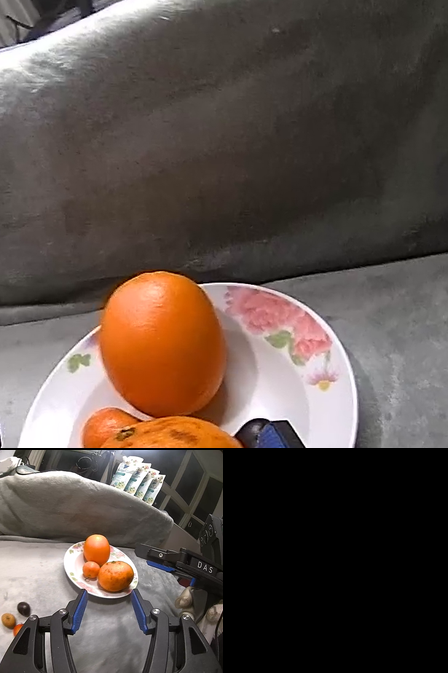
<question>Is the spot at pixel [278, 359] farther from the camera than the flowered white plate at pixel [332, 424], or is it the other way around?</question>
<answer>The spot at pixel [278, 359].</answer>
<question>Is the spot at pixel [296, 157] more than 37 centimeters from where the picture was taken? True or false?</question>
<answer>False.</answer>
<question>Report the depth value at the spot at pixel [112, 333].</question>
<answer>20.9 centimeters.</answer>
<question>how far away is the spot at pixel [179, 344] from the camera in this shot</question>
<answer>20.2 centimeters.</answer>
